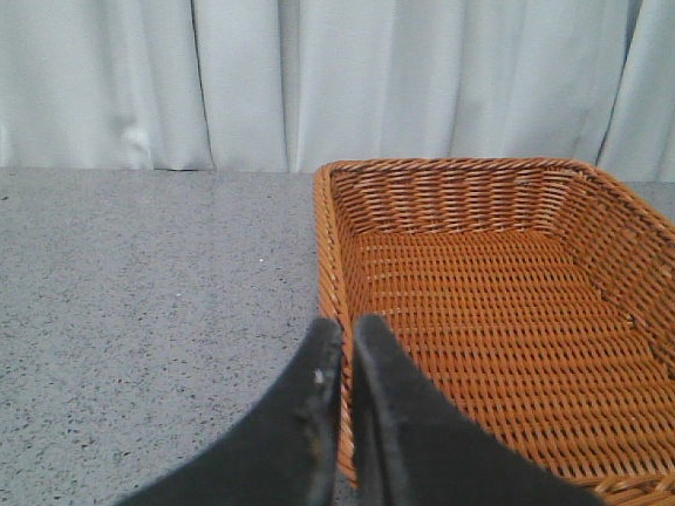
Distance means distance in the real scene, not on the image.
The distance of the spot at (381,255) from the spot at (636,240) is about 18 centimeters.
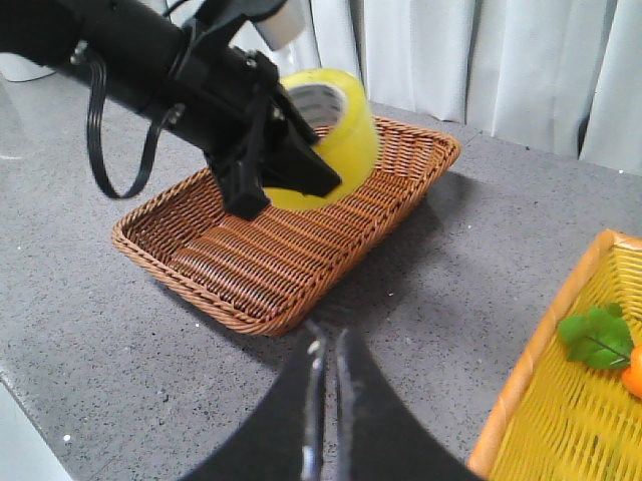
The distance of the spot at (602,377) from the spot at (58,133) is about 87 centimeters.
